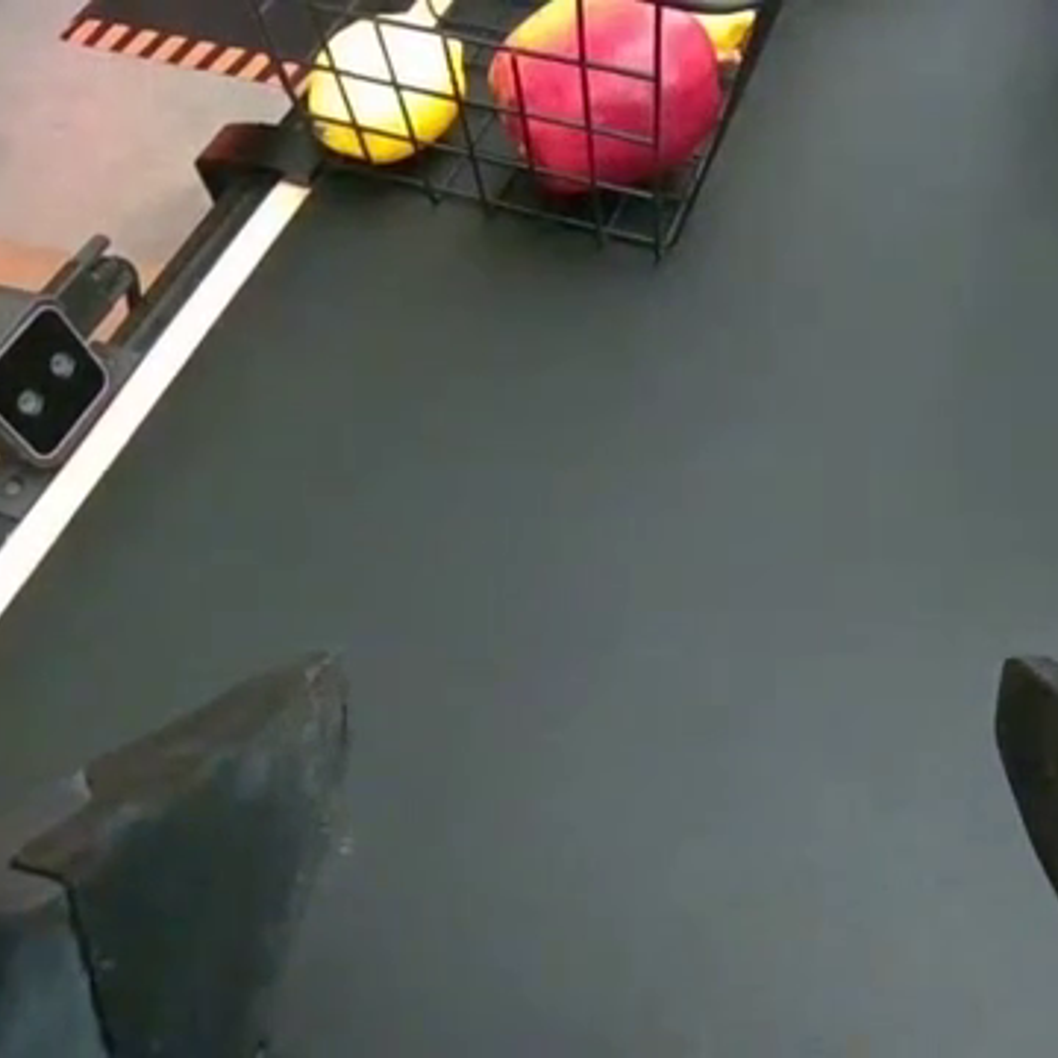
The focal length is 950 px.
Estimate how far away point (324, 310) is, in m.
0.38
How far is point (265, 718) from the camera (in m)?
0.09
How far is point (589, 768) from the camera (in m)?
0.29
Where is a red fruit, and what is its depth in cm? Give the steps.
Position in the image: (533, 83)
Edge pixels: (495, 96), (718, 96)
Apparent size = 718 - 495 = 223 px
Real size: about 8.8 cm
Distance = focal length * real size / apparent size = 950 * 8.8 / 223 = 37.5 cm
